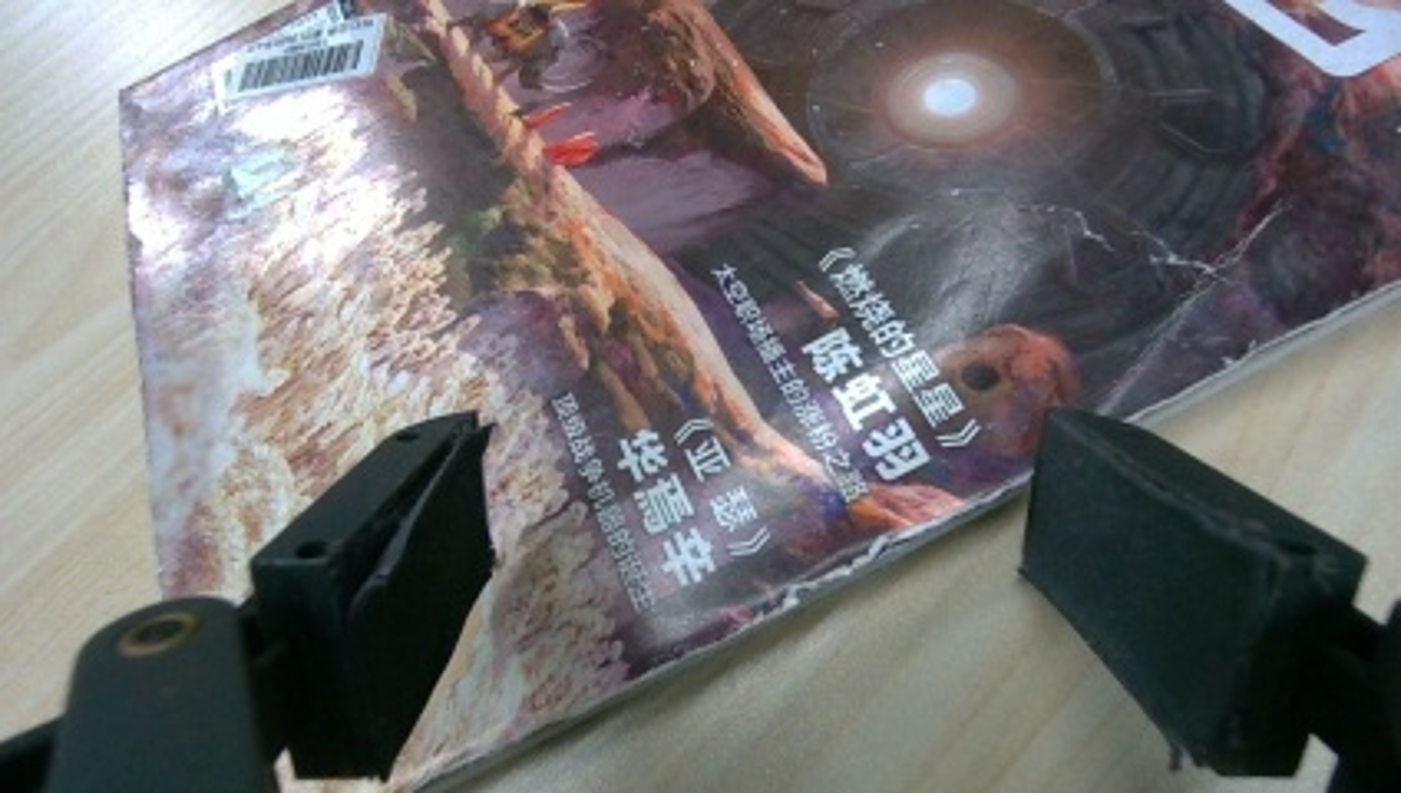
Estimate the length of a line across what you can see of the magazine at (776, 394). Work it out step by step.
Real size ≈ 18.7 cm
Endpoints: (147, 394), (1187, 394)
Size in the image = 1187 - 147 = 1040 px
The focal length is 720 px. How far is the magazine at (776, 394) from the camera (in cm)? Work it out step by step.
Distance = focal length · real size / size in the image = 720 · 18.7 / 1040 = 12.9 cm
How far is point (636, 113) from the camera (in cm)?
14.3
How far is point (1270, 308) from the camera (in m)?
0.103
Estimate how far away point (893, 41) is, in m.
0.136
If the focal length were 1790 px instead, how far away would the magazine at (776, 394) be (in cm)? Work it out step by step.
Distance = focal length · real size / size in the image = 1790 · 18.7 / 1040 = 32.2 cm
